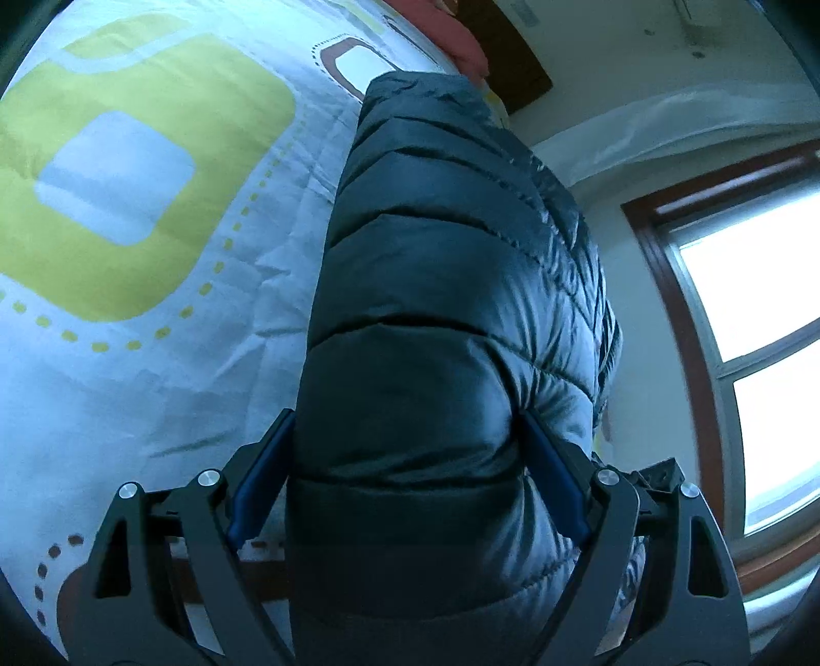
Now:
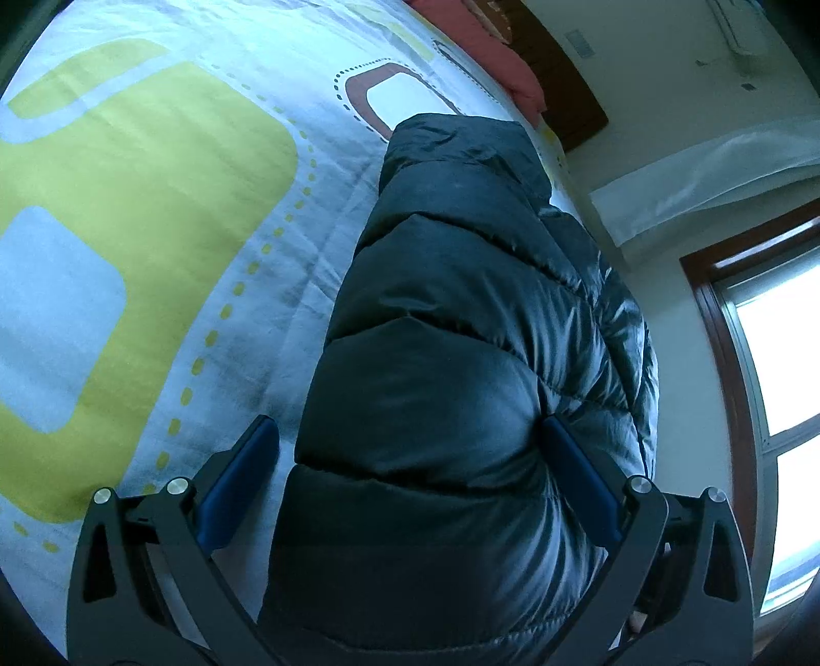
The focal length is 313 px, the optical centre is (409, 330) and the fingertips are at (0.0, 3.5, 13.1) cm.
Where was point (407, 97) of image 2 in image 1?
[365, 65]
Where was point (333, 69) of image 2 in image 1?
[309, 43]
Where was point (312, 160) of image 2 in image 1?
[304, 104]
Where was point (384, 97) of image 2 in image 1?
[348, 64]
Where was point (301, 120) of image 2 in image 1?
[291, 77]
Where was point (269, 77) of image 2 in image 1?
[266, 47]
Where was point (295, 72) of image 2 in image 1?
[282, 45]
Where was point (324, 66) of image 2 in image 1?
[302, 41]
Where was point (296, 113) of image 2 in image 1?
[288, 73]
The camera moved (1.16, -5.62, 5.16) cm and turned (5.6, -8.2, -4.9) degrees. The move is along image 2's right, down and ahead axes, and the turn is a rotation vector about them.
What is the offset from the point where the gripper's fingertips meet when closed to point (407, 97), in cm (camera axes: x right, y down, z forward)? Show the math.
Same point in image 1: (365, 65)
Lens distortion: too large to triangulate
Depth by eye: about 22.9 cm
Right of the camera: about -0.1 cm
Down from the camera: about -21.4 cm
Offset = (right, down, depth) - fingertips = (-0.1, -21.4, 22.9) - (0.0, 3.5, 13.1) = (-0.1, -24.9, 9.8) cm
Would the fingertips close on that exact spot? no
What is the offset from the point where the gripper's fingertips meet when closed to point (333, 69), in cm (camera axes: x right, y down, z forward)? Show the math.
Same point in image 1: (309, 43)
Lens distortion: too large to triangulate
Depth by eye: about 16.1 cm
Right of the camera: about -5.4 cm
Down from the camera: about -18.7 cm
Offset = (right, down, depth) - fingertips = (-5.4, -18.7, 16.1) - (0.0, 3.5, 13.1) = (-5.4, -22.2, 3.0) cm
Would the fingertips close on that exact spot? no
